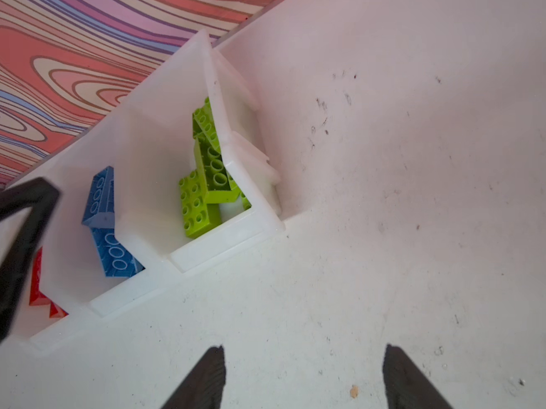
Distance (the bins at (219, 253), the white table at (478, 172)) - 20.5 centimeters
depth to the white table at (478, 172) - 17.9 centimeters
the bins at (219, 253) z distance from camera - 24.3 centimeters
